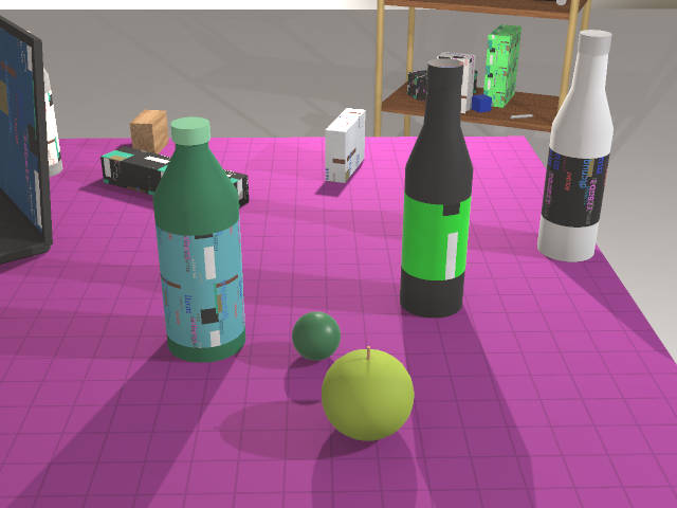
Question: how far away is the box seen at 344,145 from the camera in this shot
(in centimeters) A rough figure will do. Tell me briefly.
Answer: Somewhere near 106 cm.

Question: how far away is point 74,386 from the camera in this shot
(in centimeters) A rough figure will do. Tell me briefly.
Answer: Somewhere near 69 cm.

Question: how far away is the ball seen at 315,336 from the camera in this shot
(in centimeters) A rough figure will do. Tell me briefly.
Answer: Somewhere near 71 cm.

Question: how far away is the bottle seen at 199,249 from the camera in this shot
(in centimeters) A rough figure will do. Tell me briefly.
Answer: Somewhere near 68 cm.

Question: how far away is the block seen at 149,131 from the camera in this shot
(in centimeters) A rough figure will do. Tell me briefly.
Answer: Somewhere near 115 cm.

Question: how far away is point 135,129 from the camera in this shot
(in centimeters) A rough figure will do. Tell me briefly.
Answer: Somewhere near 115 cm.

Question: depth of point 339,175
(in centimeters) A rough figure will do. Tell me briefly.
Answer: Estimated at 108 cm.

